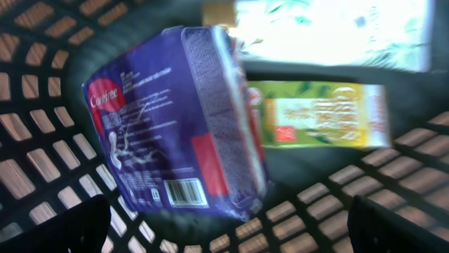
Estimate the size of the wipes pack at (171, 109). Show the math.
True size ≈ 11.5 cm
Opposite edges: (149, 39), (205, 213)
Apparent size = √((205 − 149)² + (213 − 39)²) = 183 px
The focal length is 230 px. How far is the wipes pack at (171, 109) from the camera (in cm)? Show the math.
Distance from the camera = focal length × true size / apparent size = 230 × 11.5 / 183 = 14.5 cm
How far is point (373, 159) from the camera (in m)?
0.21
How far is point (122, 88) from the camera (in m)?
0.15
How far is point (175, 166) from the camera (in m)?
0.15
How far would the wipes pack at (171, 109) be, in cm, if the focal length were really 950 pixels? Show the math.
Distance from the camera = focal length × true size / apparent size = 950 × 11.5 / 183 = 59.7 cm
